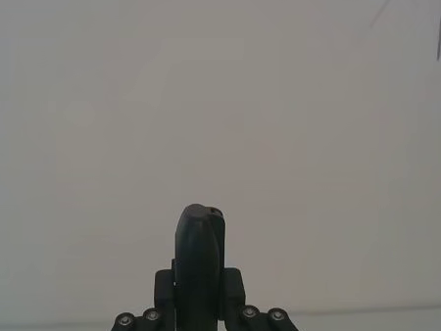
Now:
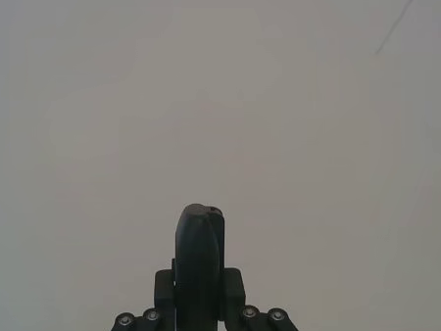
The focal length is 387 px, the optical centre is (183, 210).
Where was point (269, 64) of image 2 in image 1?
[253, 44]
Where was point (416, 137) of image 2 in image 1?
[390, 123]
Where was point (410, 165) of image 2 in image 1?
[382, 150]
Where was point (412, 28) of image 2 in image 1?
[394, 15]
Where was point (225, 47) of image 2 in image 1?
[209, 25]
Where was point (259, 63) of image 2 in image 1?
[242, 43]
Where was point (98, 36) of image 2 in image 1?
[76, 7]
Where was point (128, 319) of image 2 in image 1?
on the gripper
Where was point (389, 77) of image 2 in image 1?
[369, 64]
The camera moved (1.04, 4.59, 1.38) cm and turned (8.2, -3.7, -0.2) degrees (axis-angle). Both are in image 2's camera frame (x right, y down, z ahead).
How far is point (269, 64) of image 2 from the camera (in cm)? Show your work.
Same point in image 1: (253, 44)
Lens distortion: small
Without the rotation = (253, 44) rotated by (-8.2, 3.7, 0.2) degrees = (276, 105)
Shift in y = 105 - 64 = 41 px
Pixels from centre = 105 - 210 = -105 px
Depth = (focal length * move down - pixels from centre * move ahead) / shift = (387 * 4.59 - (-105) * 1.38) / 41 = (1776.33 - (-144.9)) / 41 = 1921.23 / 41 = 46.9 cm
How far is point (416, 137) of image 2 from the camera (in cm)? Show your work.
Same point in image 1: (390, 123)
Lens distortion: small
Without the rotation = (390, 123) rotated by (-8.2, 3.7, 0.2) degrees = (419, 178)
Shift in y = 178 - 137 = 41 px
Pixels from centre = 178 - 210 = -32 px
Depth = (focal length * move down - pixels from centre * move ahead) / shift = (387 * 4.59 - (-32) * 1.38) / 41 = (1776.33 - (-44.16)) / 41 = 1820.49 / 41 = 44.4 cm
